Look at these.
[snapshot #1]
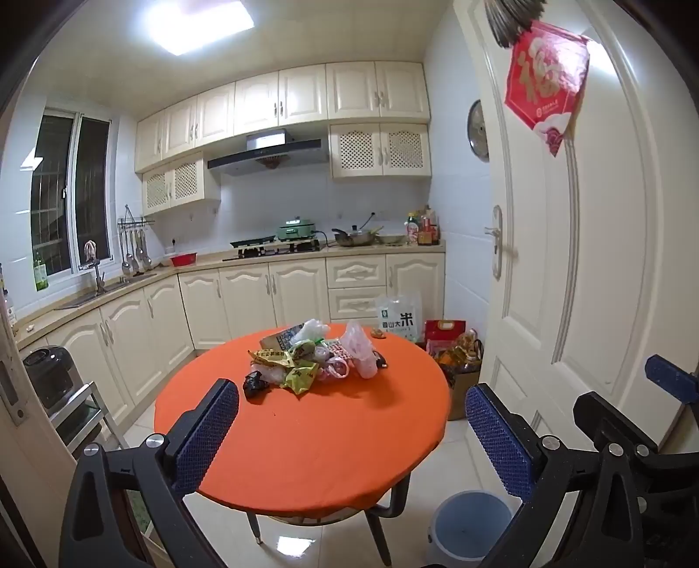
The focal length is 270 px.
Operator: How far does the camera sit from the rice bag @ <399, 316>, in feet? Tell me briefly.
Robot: That's 6.5 ft.
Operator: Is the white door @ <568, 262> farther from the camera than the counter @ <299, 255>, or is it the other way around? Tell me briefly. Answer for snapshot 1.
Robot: The counter, it's more distant.
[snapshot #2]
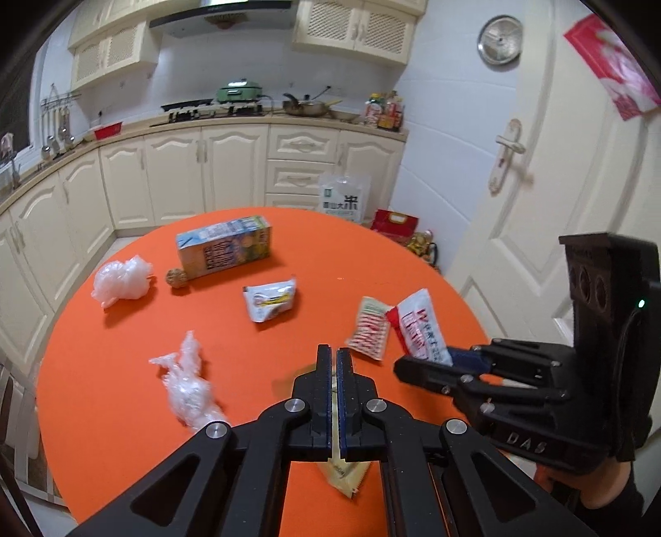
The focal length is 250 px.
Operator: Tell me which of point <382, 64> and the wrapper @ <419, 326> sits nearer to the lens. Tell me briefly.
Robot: That would be the wrapper @ <419, 326>.
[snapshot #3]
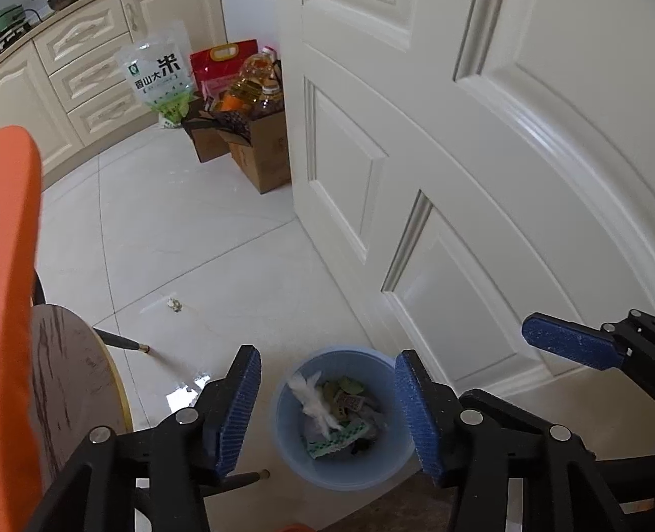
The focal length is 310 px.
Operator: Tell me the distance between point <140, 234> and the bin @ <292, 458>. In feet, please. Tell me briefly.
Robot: Close to 3.0 ft.
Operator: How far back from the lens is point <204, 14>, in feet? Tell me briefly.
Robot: Point <204, 14> sits about 3.3 ft away.
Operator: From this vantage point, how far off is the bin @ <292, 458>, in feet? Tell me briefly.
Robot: Maybe 1.6 ft.
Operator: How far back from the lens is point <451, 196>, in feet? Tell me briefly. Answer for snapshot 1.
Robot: Roughly 5.5 ft from the viewpoint.
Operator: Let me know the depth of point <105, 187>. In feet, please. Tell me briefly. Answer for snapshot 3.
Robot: Roughly 3.8 ft.
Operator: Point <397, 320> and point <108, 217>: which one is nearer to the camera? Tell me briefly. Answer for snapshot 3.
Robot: Going with point <397, 320>.
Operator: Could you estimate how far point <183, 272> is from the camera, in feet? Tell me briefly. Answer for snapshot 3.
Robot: 3.1 ft, roughly.
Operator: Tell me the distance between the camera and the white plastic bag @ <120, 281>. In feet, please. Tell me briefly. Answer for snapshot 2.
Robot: It's roughly 0.8 ft from the lens.
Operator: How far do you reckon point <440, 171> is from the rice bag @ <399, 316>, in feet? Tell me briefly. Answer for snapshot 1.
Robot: About 3.7 ft.
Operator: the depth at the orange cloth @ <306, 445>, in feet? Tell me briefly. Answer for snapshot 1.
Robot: The orange cloth @ <306, 445> sits about 1.2 ft away.
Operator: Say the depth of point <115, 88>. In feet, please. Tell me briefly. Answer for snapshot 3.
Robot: 3.5 ft.
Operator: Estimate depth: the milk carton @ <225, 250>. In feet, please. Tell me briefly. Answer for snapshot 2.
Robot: Estimated at 1.0 ft.
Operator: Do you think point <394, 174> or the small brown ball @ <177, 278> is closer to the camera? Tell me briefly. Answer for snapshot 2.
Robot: The small brown ball @ <177, 278> is in front.
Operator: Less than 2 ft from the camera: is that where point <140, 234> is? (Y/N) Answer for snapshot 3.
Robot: N
